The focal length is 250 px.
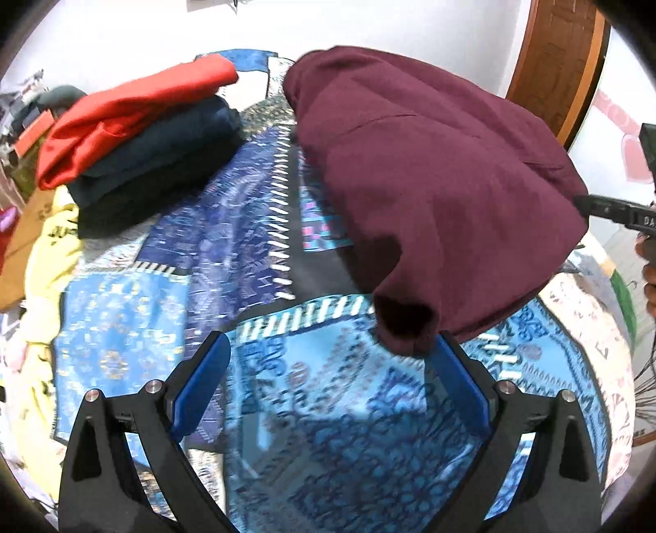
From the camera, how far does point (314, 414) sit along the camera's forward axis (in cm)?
12.3

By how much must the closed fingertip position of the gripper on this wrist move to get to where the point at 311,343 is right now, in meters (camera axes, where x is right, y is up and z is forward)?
(-0.010, -0.012, 0.014)

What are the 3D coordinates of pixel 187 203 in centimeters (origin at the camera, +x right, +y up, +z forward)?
(-17.3, 7.5, 26.7)

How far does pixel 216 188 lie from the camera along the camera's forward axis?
251 mm

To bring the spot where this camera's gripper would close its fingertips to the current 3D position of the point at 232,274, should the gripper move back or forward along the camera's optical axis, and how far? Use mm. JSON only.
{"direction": "forward", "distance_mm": 61}

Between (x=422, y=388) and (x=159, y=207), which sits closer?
(x=422, y=388)

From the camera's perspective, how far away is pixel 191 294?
207mm

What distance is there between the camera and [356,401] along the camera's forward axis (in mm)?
121

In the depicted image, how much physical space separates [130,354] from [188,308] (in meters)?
0.081

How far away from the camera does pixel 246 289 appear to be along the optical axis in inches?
7.02

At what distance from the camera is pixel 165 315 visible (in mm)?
197

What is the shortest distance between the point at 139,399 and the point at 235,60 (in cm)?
72.4

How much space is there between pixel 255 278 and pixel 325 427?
0.112 meters

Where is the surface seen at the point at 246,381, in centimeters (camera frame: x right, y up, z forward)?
(-5.5, -7.8, 14.9)

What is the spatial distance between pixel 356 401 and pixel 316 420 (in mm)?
26

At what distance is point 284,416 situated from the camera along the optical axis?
128 mm

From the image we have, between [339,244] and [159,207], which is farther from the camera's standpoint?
[159,207]

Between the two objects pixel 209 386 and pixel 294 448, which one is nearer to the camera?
pixel 209 386

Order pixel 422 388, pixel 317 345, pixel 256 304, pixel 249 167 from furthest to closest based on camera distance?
pixel 249 167, pixel 256 304, pixel 317 345, pixel 422 388

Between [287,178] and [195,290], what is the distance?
13.2 cm

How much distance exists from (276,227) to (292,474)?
0.170 m

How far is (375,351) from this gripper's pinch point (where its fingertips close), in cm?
2.9

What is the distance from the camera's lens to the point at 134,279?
19.4 cm

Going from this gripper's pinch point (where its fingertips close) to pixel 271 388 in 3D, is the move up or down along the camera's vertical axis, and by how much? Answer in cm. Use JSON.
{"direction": "down", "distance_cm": 4.2}

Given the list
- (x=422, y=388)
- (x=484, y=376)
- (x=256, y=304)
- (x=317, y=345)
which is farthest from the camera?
(x=256, y=304)

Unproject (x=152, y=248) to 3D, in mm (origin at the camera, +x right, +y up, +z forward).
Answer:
(-187, 17, 219)

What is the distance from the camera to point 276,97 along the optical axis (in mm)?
363
